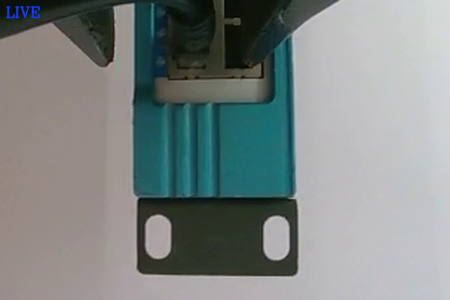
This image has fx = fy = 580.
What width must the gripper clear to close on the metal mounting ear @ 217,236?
0.8 in

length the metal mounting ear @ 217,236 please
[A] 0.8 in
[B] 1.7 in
B

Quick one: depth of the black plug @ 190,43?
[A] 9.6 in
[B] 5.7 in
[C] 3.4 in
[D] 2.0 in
B

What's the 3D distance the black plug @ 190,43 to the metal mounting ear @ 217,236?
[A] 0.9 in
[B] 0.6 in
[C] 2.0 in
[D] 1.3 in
C

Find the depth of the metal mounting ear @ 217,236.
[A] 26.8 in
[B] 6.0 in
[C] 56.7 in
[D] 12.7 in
B

